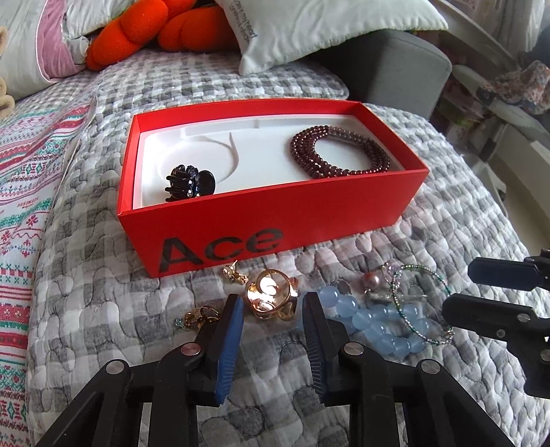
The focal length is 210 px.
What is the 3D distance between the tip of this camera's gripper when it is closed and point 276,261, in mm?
29

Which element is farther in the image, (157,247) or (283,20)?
(283,20)

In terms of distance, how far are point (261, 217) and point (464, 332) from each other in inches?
6.33

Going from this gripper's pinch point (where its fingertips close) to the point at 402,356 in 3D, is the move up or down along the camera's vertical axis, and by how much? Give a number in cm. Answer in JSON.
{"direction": "down", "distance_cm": 3.9}

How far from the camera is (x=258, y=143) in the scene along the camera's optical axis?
166 mm

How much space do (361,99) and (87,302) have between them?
1.535 feet

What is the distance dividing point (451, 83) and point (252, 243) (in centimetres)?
142.5

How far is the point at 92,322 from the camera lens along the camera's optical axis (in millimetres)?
110

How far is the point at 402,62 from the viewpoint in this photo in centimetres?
31.7

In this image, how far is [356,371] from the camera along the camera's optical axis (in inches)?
2.65

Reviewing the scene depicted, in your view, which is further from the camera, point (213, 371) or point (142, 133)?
point (142, 133)

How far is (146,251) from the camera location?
0.11m

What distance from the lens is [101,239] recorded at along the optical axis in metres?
0.14

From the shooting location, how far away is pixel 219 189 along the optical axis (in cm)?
13.8

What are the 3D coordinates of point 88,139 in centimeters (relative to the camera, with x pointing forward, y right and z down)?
(22.2, -22.1, -10.8)

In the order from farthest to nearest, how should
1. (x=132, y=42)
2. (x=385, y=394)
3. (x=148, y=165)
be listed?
(x=132, y=42)
(x=148, y=165)
(x=385, y=394)

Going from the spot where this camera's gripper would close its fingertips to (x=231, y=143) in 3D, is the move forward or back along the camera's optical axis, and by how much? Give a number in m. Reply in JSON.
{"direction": "forward", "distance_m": 0.034}

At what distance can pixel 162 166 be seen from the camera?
0.467 ft

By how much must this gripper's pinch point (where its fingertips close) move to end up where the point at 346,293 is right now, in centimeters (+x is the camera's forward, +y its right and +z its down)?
(1.5, 4.3, 0.3)

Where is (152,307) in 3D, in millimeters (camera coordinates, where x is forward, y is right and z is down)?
(124, -68, 42)

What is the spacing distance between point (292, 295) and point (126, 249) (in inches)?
4.26

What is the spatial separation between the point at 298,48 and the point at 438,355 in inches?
17.56

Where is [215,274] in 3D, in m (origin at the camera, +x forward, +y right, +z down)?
(0.142, -0.035, 0.025)

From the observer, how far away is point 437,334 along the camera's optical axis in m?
0.13

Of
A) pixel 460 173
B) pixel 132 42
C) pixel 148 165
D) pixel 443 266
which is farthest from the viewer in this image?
pixel 132 42

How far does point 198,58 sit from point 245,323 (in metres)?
0.54

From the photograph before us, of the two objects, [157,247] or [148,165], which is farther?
[148,165]
